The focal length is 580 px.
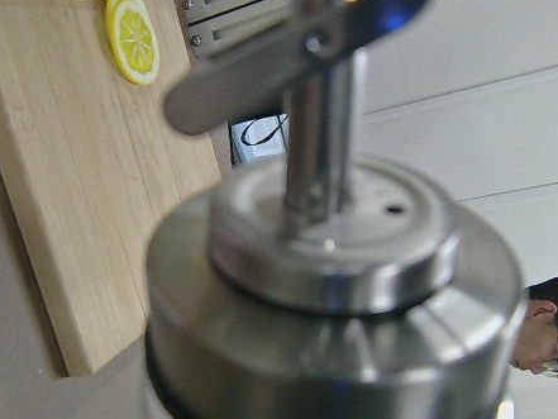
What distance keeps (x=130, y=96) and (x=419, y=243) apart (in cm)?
27.7

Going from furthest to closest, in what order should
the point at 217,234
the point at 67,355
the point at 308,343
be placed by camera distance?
the point at 67,355 > the point at 217,234 > the point at 308,343

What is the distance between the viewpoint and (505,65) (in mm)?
2243

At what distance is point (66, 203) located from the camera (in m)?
0.323

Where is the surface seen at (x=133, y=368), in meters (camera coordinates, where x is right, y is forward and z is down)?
(-0.096, 0.377, 0.105)

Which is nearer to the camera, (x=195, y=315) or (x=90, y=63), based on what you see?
(x=195, y=315)

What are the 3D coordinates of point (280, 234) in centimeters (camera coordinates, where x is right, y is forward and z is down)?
(0.0, 18.7, 0.8)

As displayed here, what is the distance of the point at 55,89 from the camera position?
33.3 centimetres

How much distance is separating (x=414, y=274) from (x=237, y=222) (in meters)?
0.059

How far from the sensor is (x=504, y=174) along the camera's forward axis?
232.0cm

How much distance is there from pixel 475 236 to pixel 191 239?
0.176 meters

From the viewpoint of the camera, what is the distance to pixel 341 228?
192 millimetres

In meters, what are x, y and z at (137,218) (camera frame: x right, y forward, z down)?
(-0.095, 0.387, 0.006)

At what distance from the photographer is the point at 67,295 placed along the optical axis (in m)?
0.311

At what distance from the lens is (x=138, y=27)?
1.366 feet

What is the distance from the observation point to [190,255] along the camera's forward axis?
0.206 metres

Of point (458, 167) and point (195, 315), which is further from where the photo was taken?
point (458, 167)

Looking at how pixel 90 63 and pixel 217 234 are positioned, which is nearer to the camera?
pixel 217 234

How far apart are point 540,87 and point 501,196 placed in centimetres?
42.2

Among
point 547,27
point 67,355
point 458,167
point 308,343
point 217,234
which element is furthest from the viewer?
point 458,167

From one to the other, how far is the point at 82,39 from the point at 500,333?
0.965 ft

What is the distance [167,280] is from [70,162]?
16.8 centimetres

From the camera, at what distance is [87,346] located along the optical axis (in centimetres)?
31.7
